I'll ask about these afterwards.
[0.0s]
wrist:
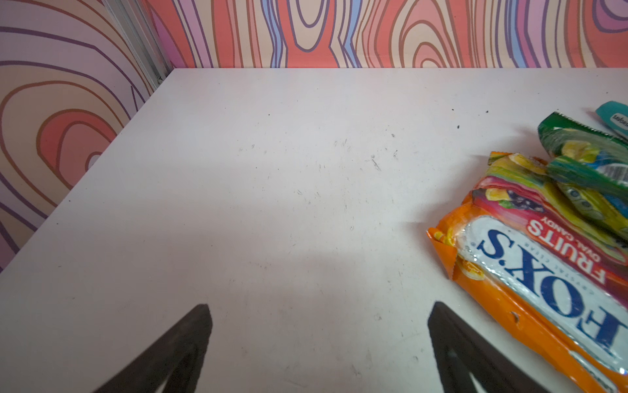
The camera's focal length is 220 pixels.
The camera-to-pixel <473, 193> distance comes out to 17.6 centimeters.
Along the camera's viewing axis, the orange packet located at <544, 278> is 13.3 centimeters out.
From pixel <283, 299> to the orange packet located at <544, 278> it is 16.5 centimeters.
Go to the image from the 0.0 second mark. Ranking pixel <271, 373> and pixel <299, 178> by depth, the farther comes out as pixel <299, 178>.
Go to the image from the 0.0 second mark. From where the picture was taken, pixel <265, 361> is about 13.7 centimeters away.
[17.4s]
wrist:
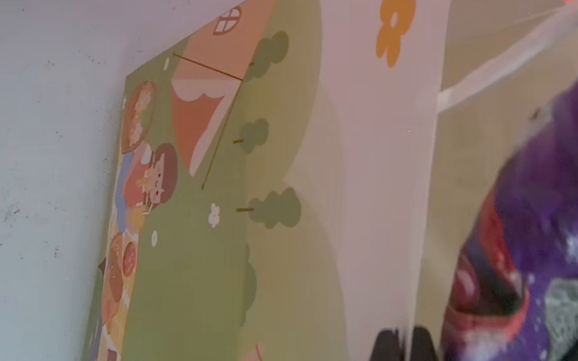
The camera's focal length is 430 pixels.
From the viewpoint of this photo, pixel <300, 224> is 12.7 centimeters away.
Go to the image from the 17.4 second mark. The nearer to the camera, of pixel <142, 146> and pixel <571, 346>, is pixel <571, 346>.
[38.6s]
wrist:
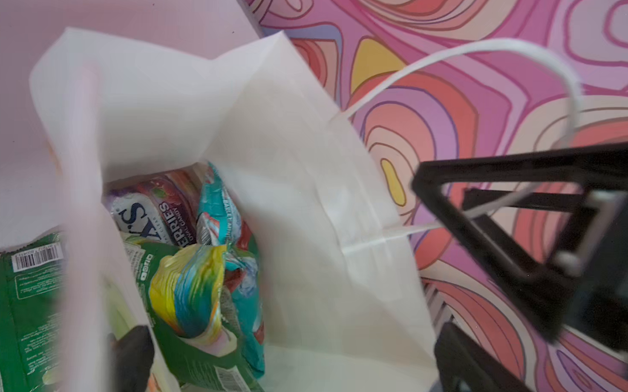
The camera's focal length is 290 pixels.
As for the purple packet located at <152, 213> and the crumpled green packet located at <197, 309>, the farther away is the purple packet.
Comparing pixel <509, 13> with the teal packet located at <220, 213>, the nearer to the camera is the teal packet located at <220, 213>.
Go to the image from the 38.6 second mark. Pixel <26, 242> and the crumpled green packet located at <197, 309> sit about 22.9 centimeters from each other.
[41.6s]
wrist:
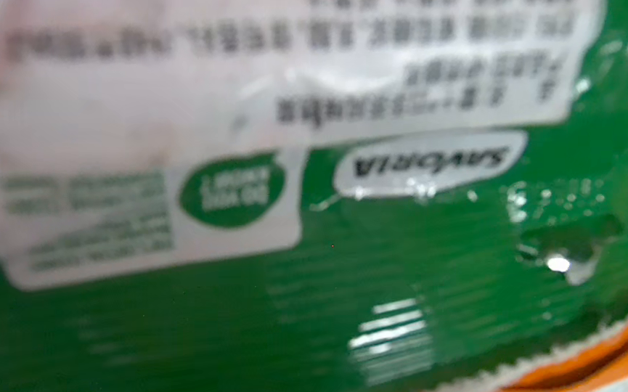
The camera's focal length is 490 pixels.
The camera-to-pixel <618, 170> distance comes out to 6.2 centimeters.
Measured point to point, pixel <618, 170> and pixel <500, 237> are 1.7 centimeters apart.
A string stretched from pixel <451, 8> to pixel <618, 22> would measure 1.9 centimeters.
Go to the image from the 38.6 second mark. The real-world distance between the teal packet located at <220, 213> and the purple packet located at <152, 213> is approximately 6.4 centimeters.
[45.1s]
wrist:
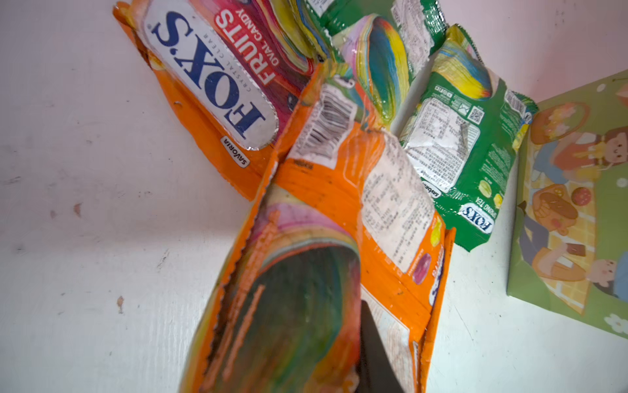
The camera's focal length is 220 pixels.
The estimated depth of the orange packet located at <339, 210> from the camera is 7.7 centimeters.
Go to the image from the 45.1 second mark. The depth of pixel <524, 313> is 25.6 centimeters.
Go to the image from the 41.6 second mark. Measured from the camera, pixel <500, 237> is 6.0 centimeters away.
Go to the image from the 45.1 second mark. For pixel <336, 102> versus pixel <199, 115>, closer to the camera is pixel <336, 102>.
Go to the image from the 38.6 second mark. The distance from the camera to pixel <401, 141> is 52.1 centimeters.
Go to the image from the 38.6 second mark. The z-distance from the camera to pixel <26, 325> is 22.8 centimeters.
